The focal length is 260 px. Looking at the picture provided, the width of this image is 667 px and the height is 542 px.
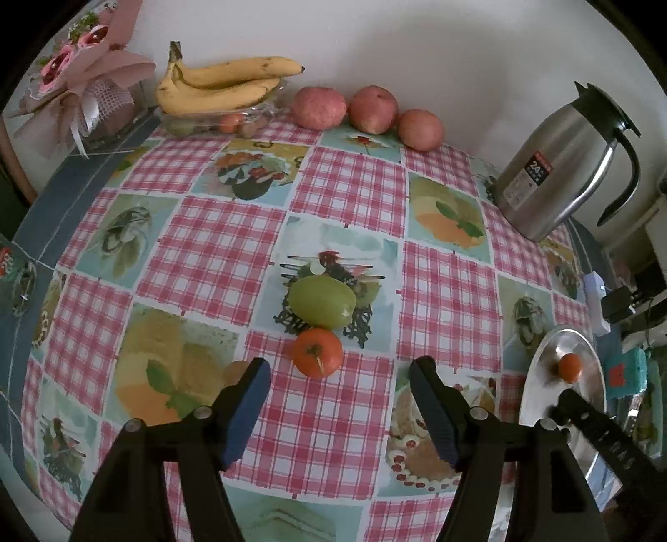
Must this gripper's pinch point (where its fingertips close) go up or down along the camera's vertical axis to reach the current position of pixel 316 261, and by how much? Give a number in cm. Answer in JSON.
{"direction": "up", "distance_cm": 6.4}

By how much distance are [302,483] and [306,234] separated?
219 millimetres

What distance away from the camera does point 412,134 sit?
1.018 feet

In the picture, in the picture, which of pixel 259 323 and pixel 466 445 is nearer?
pixel 466 445

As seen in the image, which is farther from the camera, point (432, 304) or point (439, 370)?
point (432, 304)

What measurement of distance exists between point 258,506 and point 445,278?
0.271 m

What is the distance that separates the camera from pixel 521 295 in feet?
0.857

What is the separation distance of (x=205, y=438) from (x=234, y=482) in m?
0.136

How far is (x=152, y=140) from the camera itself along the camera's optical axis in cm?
27.4

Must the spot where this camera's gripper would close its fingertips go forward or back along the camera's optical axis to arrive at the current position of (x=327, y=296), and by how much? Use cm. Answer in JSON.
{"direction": "forward", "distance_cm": 5.4}

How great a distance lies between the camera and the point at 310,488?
0.154 meters

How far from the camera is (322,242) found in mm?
241

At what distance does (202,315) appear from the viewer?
0.194 m

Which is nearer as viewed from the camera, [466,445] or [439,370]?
[466,445]

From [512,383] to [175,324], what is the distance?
33.3 centimetres

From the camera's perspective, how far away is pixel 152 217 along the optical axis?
8.70 inches

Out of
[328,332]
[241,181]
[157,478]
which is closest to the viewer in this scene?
[157,478]

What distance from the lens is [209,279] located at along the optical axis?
0.208m

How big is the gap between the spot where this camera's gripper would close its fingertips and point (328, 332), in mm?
50

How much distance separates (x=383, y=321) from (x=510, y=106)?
1.394 ft

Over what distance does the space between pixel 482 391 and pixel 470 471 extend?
19.5cm

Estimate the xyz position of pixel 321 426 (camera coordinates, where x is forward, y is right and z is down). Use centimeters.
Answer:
(17.7, -1.3, 10.1)

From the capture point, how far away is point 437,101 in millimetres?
305

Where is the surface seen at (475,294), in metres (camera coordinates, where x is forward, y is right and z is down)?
(0.248, 0.147, 0.002)

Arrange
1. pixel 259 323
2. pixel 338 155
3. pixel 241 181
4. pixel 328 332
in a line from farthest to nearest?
pixel 338 155 → pixel 241 181 → pixel 259 323 → pixel 328 332

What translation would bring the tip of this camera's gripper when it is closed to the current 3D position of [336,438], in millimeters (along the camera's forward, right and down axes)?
(44, -1, 77)

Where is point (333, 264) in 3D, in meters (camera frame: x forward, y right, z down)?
(0.234, -0.004, -0.026)
